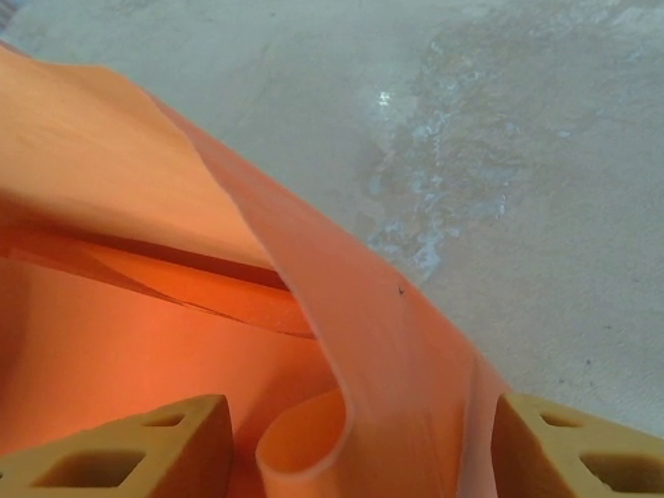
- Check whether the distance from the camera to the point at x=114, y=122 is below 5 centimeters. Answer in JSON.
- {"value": false}
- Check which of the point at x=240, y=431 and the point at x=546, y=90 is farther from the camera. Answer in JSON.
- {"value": "point at x=546, y=90"}
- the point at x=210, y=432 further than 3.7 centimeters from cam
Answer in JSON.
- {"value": true}
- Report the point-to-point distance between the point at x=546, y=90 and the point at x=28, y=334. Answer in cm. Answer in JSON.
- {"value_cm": 24.6}
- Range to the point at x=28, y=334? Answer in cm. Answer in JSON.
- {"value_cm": 13.8}
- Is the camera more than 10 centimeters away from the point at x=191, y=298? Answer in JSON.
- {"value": true}
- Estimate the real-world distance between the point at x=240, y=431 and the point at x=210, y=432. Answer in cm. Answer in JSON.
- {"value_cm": 2.5}
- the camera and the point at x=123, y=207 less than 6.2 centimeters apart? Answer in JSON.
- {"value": false}
